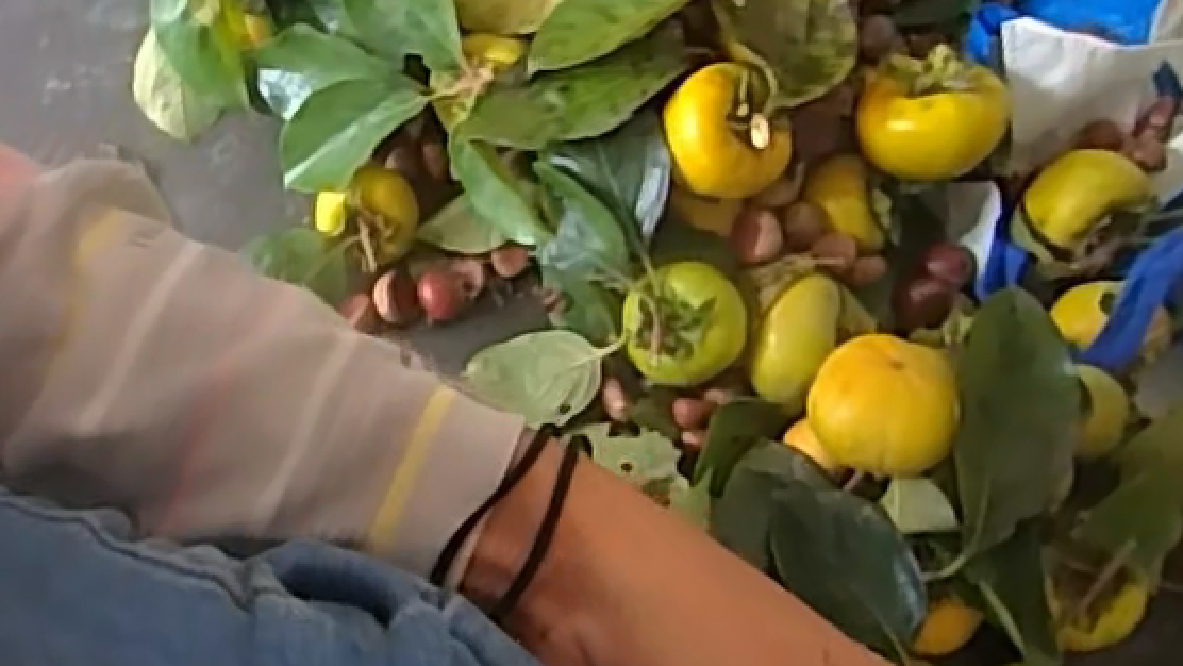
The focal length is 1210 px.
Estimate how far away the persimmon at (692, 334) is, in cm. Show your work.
Edge pixels: (685, 258), (684, 393)
True span ~ 7.0 cm
Span in the image = sqrt((685 - 684)**2 + (393 - 258)**2) = 135 px
Distance = focal length * true span / span in the image = 1210 * 7.0 / 135 = 62.7 cm
